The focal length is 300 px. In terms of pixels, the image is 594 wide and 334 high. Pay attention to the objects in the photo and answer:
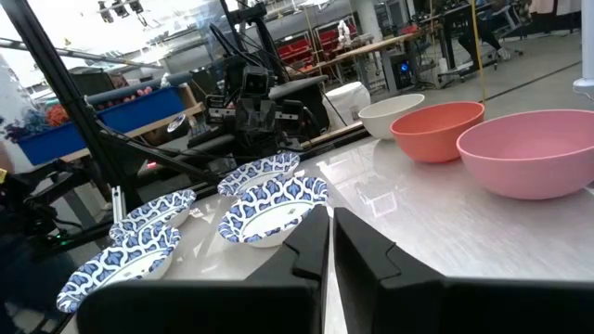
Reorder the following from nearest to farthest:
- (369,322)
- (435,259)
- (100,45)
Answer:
(369,322)
(435,259)
(100,45)

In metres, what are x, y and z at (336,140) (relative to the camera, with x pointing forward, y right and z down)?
(0.697, 0.085, -0.066)

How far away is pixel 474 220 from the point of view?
30.7 cm

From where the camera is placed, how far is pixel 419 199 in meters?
0.376

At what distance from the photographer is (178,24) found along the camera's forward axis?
3267 mm

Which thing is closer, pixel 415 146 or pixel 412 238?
pixel 412 238

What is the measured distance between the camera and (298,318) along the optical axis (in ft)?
0.113

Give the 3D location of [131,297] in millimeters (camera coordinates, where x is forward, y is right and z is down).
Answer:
(34, -19, 15)

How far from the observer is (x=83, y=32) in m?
3.081

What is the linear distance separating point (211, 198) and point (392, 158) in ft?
1.264

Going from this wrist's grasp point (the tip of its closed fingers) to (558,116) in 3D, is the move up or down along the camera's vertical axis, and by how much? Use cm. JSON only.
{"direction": "up", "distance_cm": 8.3}

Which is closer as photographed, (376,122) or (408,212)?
(408,212)

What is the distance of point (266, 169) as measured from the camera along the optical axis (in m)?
0.546

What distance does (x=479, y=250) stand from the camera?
26.7 centimetres

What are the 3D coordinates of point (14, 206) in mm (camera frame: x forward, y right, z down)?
(681, -655, 86)

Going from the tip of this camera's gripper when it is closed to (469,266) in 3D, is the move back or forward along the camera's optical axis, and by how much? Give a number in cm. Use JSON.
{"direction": "forward", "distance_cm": 14.5}

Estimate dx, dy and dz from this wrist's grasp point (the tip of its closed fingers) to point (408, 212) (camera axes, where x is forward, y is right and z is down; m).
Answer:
(0.248, 0.120, 0.034)

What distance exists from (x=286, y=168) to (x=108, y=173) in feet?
1.389

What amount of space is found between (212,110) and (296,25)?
3326 millimetres

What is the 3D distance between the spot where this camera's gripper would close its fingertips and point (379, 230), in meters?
0.253

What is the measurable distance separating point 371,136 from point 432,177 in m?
0.275

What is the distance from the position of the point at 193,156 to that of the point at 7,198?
420 mm

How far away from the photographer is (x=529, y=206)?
0.299 m

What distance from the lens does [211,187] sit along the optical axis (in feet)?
2.251

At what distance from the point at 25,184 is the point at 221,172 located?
1.502 feet

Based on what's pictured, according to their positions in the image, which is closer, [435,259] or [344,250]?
[344,250]

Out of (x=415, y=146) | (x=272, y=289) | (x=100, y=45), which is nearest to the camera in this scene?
(x=272, y=289)
